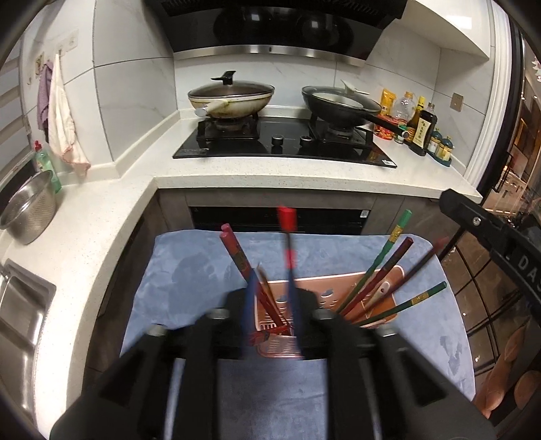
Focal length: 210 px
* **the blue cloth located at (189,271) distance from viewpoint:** 0.374 m.
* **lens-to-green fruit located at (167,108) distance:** Can't see any green fruit.
